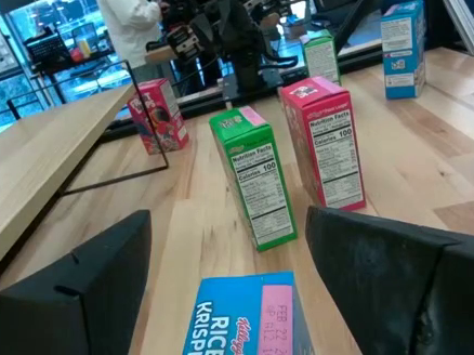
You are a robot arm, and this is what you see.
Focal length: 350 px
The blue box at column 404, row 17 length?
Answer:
5.3 inches
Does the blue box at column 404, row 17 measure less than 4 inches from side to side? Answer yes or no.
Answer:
yes
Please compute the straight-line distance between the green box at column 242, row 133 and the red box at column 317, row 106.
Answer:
2.7 inches
